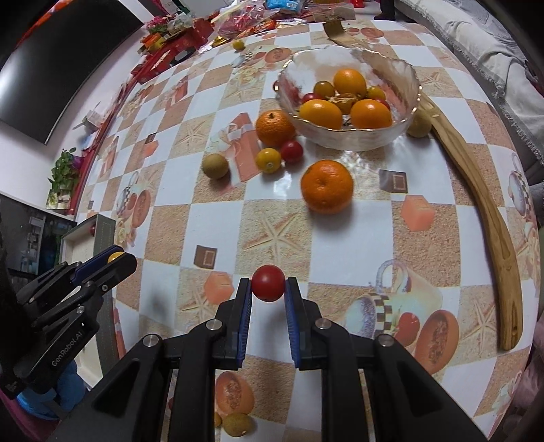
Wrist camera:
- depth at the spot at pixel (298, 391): 5.0 inches
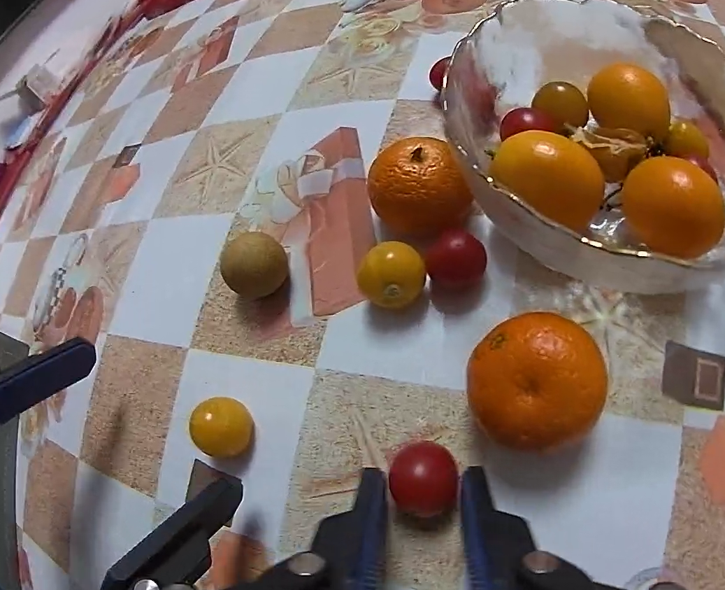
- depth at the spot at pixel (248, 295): 6.3 inches
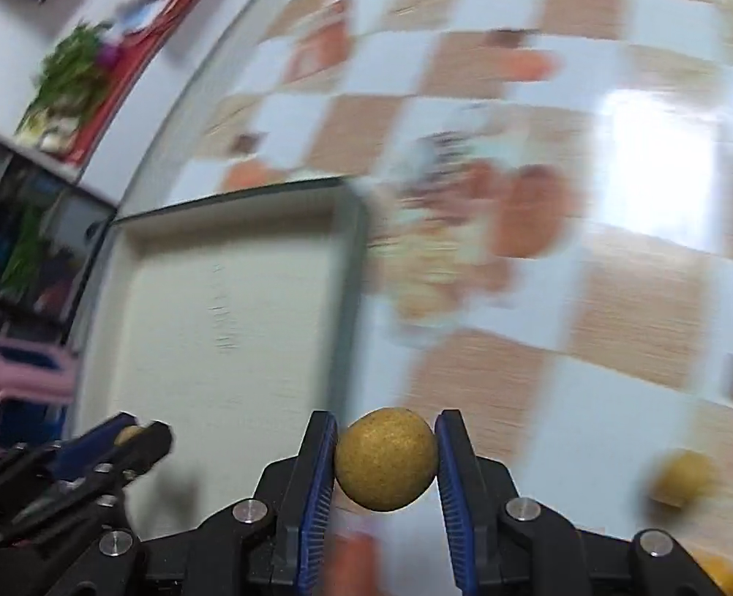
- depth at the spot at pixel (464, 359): 7.8 inches
